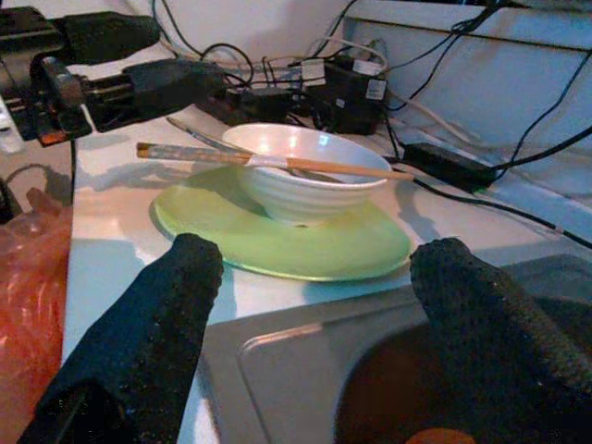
Figure out the depth difference between the point at x=374, y=286 and the closer point at x=74, y=394
Report lengths in centimeters. Answer in a sentence.
That's about 24.2 cm.
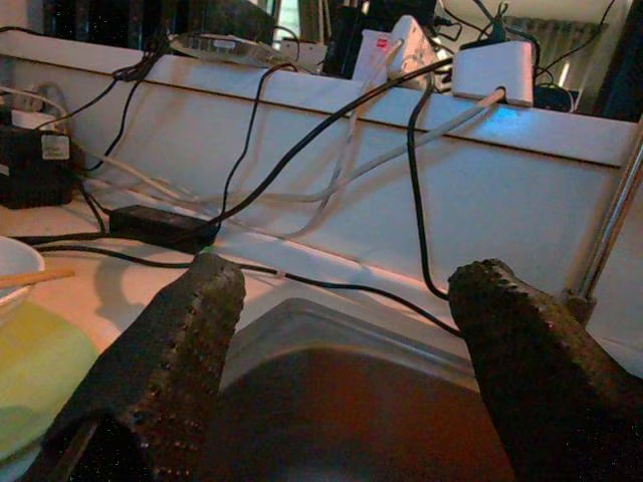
Figure out the depth difference between the point at x=182, y=89 and the closer point at x=464, y=181
Report lengths in centimeters. Answer in a sentence.
That's about 12.6 cm.
